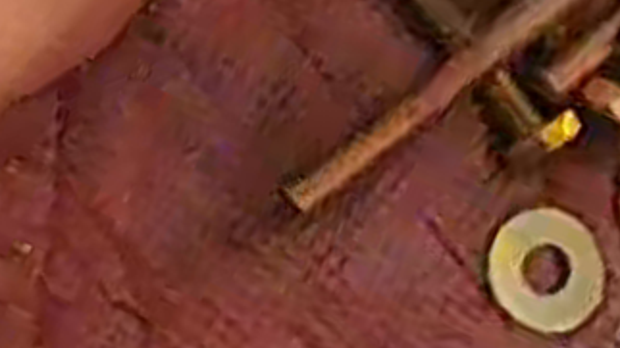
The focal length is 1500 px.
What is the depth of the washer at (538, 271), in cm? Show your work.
Edges: (547, 207), (547, 336)
True span ≈ 2.7 cm
Apparent span = 336 - 207 = 129 px
Depth = focal length * true span / apparent span = 1500 * 2.7 / 129 = 31.4 cm
